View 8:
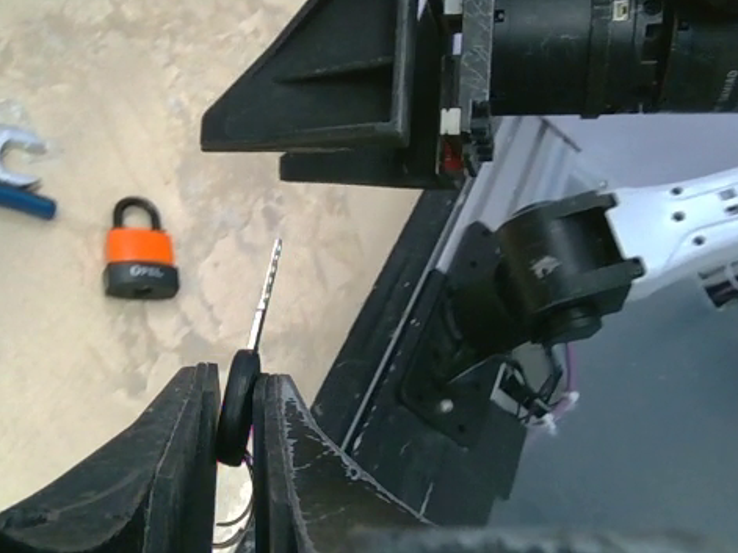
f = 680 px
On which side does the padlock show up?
left
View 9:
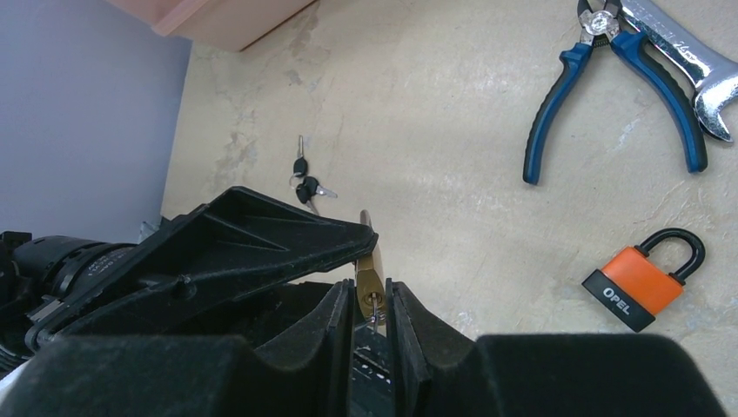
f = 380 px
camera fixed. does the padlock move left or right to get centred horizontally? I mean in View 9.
left
